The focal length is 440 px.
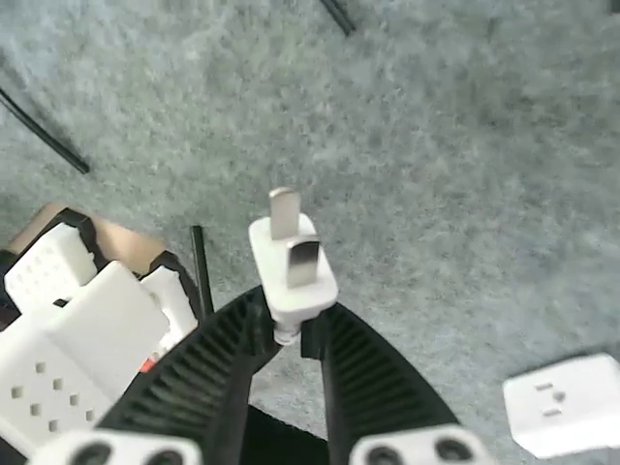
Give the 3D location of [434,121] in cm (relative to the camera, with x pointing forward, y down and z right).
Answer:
(15.8, -4.0, 4.2)

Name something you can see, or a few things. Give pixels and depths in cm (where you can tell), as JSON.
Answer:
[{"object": "white two-prong plug", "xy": [291, 262]}, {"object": "white outlet block", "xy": [567, 402], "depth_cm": 18.2}]

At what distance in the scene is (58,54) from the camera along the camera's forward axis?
17.5 cm

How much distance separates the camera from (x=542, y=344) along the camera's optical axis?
0.197m

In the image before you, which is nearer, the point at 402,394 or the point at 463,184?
the point at 402,394

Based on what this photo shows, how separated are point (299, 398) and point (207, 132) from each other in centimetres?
15.7

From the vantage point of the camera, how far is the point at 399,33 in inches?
5.77

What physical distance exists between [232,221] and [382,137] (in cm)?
7.7

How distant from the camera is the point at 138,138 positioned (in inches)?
7.34

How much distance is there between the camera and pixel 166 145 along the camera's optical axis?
18.5 cm

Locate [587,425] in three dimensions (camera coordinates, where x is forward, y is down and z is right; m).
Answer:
(0.174, 0.077, 0.107)

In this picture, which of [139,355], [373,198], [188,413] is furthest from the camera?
[139,355]

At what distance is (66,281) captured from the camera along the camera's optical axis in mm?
218

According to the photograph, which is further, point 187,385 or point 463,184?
point 463,184

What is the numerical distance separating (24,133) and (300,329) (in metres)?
0.165

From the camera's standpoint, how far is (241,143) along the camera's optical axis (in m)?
0.178

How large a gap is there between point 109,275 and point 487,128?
16.7 cm

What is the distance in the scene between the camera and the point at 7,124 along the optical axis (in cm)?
19.6
